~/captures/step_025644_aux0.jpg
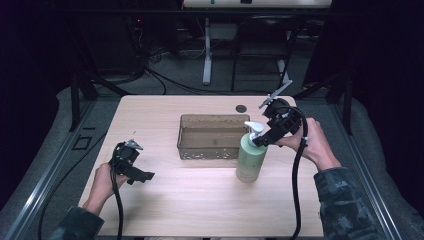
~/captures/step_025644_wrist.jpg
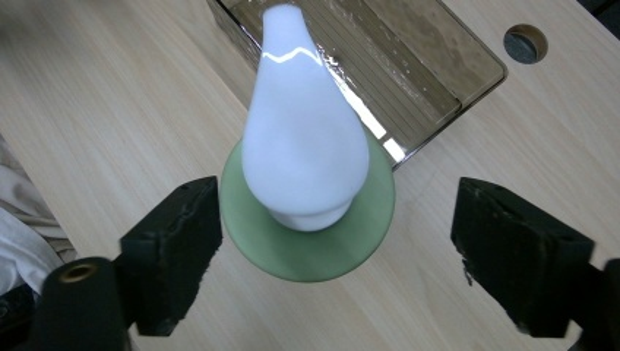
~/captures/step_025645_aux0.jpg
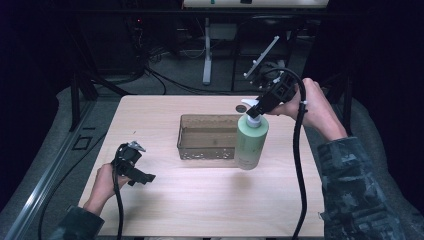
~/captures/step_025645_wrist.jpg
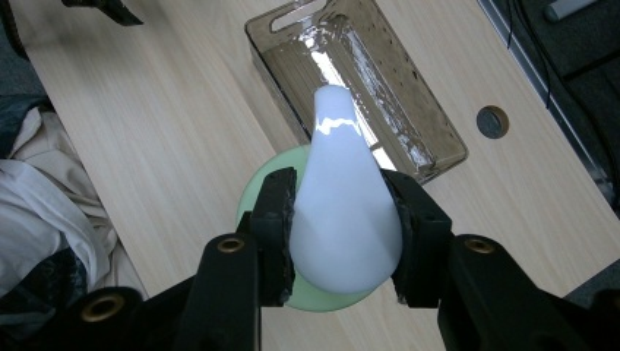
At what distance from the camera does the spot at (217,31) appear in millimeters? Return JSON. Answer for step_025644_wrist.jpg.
{"result_mm": 359}
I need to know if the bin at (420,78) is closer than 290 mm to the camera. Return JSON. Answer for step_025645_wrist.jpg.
{"result": false}
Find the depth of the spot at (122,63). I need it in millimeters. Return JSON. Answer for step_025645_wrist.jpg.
{"result_mm": 424}
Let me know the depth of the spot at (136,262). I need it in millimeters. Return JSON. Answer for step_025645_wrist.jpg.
{"result_mm": 392}
